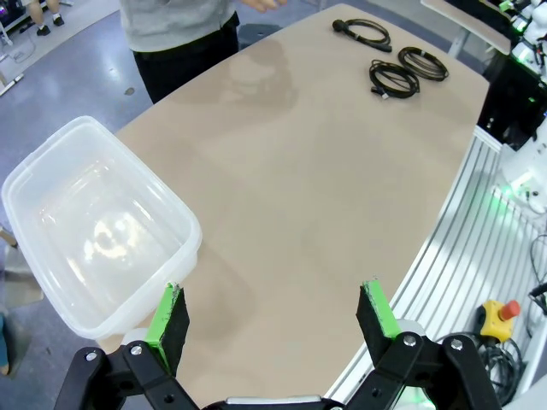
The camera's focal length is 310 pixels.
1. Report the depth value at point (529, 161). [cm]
Roughly 66 cm.
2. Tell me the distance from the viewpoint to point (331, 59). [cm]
Roughly 73 cm.
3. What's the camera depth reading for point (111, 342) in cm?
The camera is 38 cm from point (111, 342).
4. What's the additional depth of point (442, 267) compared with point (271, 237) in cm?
My estimate is 15 cm.
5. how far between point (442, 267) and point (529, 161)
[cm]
That's roughly 44 cm.
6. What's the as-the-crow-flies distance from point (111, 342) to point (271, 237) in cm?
The distance is about 30 cm.
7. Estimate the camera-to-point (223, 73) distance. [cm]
The depth is 67 cm.
